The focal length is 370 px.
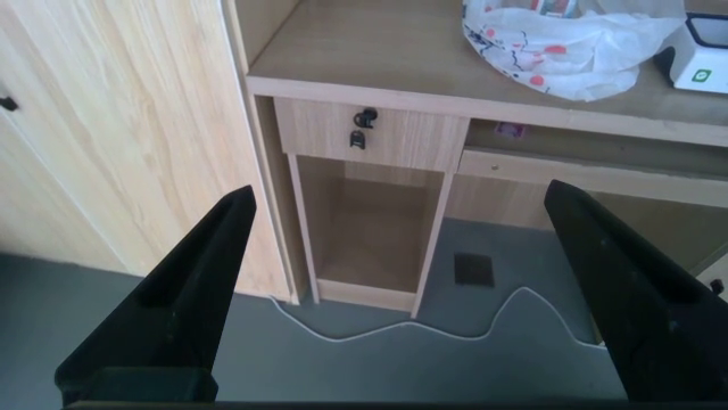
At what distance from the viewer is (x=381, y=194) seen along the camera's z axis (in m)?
1.128

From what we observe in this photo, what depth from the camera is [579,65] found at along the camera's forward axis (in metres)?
0.499

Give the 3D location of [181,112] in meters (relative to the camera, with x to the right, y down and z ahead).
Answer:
(-0.278, -0.154, 0.581)

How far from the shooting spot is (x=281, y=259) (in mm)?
841

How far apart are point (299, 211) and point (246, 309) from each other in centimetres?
41.3

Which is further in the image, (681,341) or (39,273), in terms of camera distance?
(39,273)

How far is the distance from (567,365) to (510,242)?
0.370 meters

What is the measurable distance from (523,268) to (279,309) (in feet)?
2.344

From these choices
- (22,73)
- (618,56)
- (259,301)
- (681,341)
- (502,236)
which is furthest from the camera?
(502,236)

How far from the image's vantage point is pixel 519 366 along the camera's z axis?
0.950 m

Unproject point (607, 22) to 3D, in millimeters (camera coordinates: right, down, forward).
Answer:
(319, -248, 491)

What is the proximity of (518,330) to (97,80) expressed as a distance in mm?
1051

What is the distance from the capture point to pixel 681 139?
499 mm

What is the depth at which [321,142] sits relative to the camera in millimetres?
601

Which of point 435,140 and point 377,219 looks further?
point 377,219

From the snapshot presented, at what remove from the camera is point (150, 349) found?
7.3cm

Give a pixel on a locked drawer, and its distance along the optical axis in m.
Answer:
(364, 128), 0.570 m

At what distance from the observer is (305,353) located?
3.124 ft
